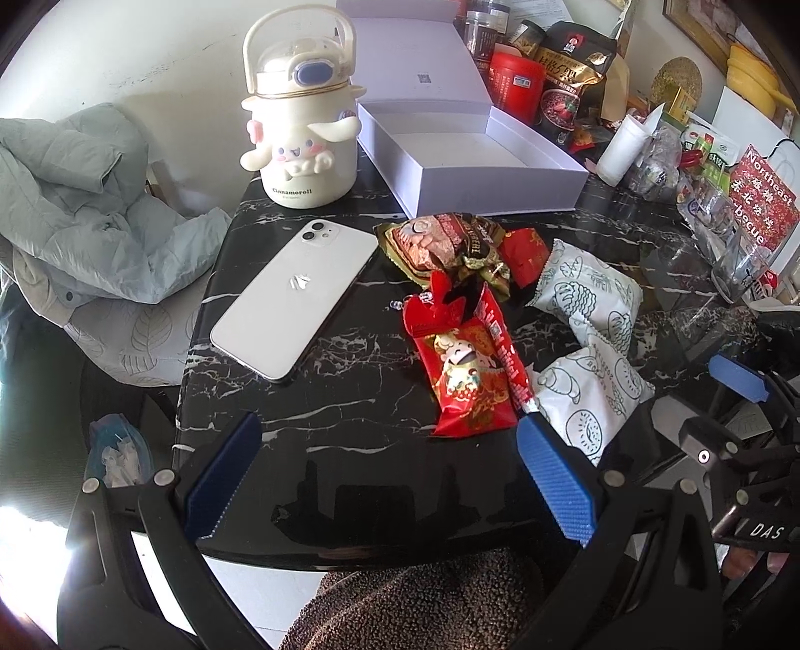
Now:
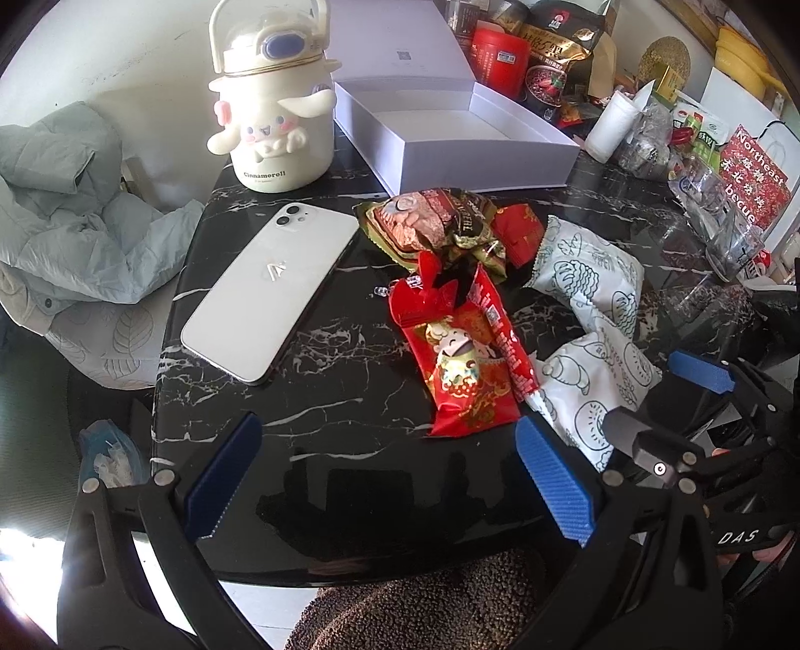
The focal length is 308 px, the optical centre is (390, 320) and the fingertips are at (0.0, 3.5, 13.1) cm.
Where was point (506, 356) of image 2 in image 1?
[505, 367]
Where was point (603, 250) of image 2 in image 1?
[602, 272]
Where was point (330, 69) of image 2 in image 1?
[356, 96]
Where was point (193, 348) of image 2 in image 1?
[222, 346]
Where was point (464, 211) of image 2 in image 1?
[473, 235]
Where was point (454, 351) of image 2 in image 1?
[458, 360]
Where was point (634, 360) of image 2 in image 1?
[624, 375]
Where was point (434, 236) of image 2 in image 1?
[445, 257]
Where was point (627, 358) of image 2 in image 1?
[617, 373]
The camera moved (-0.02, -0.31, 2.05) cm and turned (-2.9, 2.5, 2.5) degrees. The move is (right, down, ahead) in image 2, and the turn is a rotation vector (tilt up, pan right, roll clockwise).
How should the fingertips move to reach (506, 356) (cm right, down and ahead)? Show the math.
Match in image 1: (505, 367)
Lens distortion: too large to triangulate
Depth by eye ~ 15.7 cm
Right of the camera ~ 6.2 cm
Down from the camera ~ 2.0 cm
From the fingertips = (right, down, depth) - fingertips = (6.2, 2.0, 15.7) - (0.0, 3.5, 13.1) = (6.2, -1.5, 2.6) cm
Between the fingers? no
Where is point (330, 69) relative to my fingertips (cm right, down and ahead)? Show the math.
Match in image 1: (356, 96)
Lens distortion: too large to triangulate
Depth by eye ~ 18.1 cm
Right of the camera ~ -4.8 cm
Down from the camera ~ -20.0 cm
From the fingertips = (right, down, depth) - fingertips = (-4.8, -20.0, 18.1) - (0.0, 3.5, 13.1) = (-4.8, -23.5, 5.0) cm
Between the fingers? no
